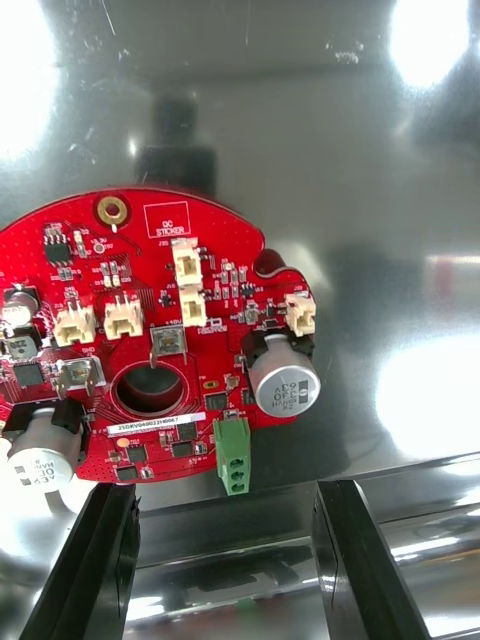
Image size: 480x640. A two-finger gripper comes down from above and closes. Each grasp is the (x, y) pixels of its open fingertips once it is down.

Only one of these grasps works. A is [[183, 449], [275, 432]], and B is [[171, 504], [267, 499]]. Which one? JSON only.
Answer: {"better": "A", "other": "misses"}

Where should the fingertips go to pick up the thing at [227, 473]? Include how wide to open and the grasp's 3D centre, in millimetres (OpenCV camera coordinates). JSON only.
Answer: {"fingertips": [[174, 448], [279, 443]], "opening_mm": 32, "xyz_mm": [-1, 40, 116]}

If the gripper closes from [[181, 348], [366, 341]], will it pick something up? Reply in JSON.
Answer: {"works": true}

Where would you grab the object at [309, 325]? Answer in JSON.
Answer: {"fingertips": [[186, 357], [361, 348]]}

